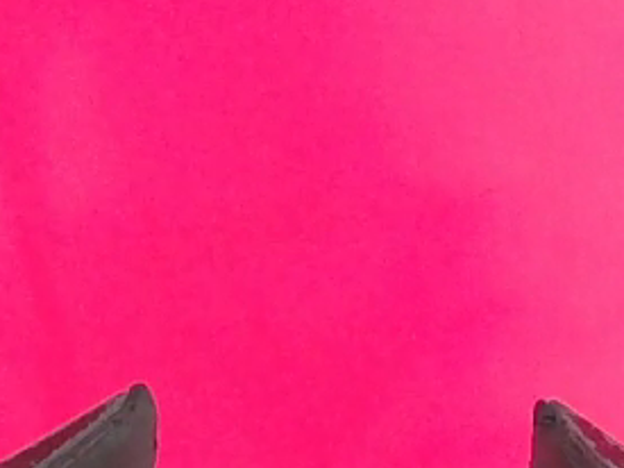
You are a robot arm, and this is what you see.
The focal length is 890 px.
Tell me the distance between the camera and point (296, 171). Report lengths in cm.
Approximately 31.7 centimeters.

What distance separates point (232, 201) from the camera (cm)?
Approximately 30.9 centimeters.

Estimate depth: point (19, 421). Report lengths in cm.
Approximately 28.5 centimeters.

What's the length of the vector from point (296, 171) to point (232, 201) (cm)?
Approximately 2.5 centimeters.

Range to point (434, 435) (cm)?
Approximately 34.5 centimeters.

